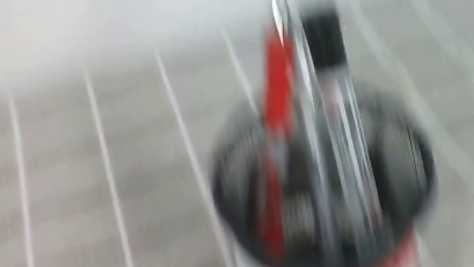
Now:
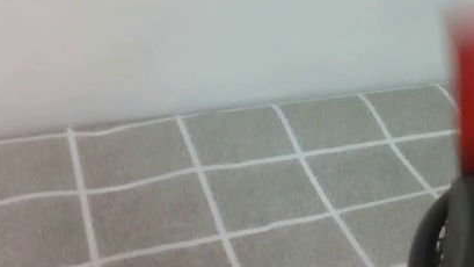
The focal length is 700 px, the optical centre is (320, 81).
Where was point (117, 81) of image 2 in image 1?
[117, 58]
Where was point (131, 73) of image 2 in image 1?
[125, 52]
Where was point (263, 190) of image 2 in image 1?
[222, 125]
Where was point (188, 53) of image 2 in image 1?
[163, 33]
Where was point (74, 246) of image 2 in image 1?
[97, 174]
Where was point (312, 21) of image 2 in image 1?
out of view
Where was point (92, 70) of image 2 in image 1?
[97, 53]
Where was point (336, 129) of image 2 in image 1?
hidden
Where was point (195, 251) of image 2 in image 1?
[173, 170]
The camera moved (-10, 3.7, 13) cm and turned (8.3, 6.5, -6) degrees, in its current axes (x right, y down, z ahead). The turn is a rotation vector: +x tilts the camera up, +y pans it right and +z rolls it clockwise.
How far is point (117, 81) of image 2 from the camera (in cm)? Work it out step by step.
Same point in image 1: (117, 58)
Lens distortion: small
With the camera's turn undone = (117, 58) rotated by (-8.3, -6.5, 6) degrees = (25, 134)
Disparity in x = 25 − 117 = -92 px
Pixels from centre = 25 − 320 = -295 px
Depth = (focal length × move right − pixels from centre × move ahead) ÷ disparity = (700 × (-10) − (-295) × 13) ÷ (-92) = (-7000 − (-3835)) ÷ (-92) = -3165 ÷ (-92) = 34.4 cm
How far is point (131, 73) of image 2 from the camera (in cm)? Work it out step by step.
Same point in image 1: (125, 52)
Lens distortion: small
With the camera's turn undone = (125, 52) rotated by (-8.3, -6.5, 6) degrees = (35, 129)
Disparity in x = 35 − 131 = -96 px
Pixels from centre = 35 − 320 = -285 px
Depth = (focal length × move right − pixels from centre × move ahead) ÷ disparity = (700 × (-10) − (-285) × 13) ÷ (-96) = (-7000 − (-3705)) ÷ (-96) = -3295 ÷ (-96) = 34.3 cm
